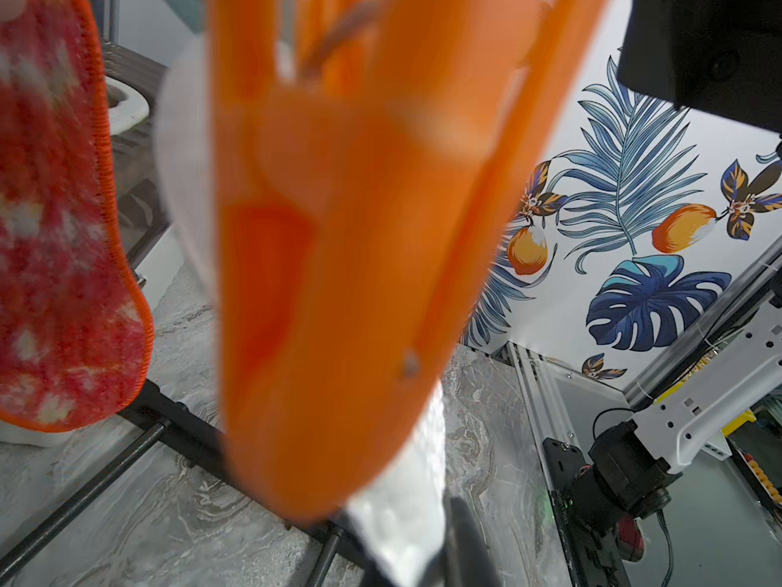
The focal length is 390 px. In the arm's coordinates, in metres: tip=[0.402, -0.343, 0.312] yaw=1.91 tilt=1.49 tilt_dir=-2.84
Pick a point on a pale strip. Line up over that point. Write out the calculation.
Pale strip: at (412, 538)
Where the gripper would land: below the picture
Error right in the picture ≈ -0.012 m
Error up in the picture ≈ -0.015 m, after correcting for the viewing angle (in raw pixels, the point is above the landing spot)
Picture right, in the arm's axes = (cos(yaw), sin(yaw)) = (cos(1.91), sin(1.91)) = (-0.333, 0.943)
Picture up, in the arm's axes = (-sin(yaw), cos(yaw)) = (-0.943, -0.333)
Move = error right · picture right + error up · picture up = -0.012 · (-0.333, 0.943) + (-0.015) · (-0.943, -0.333) = (0.018, -0.006) m
Goal = tip + move = (0.402, -0.343) + (0.018, -0.006) = (0.420, -0.349) m
Length of the move = √(0.018² + (-0.006)²) = 0.019 m
Lined up before moving (within 0.02 m)? 0.019 < 0.02, so yes
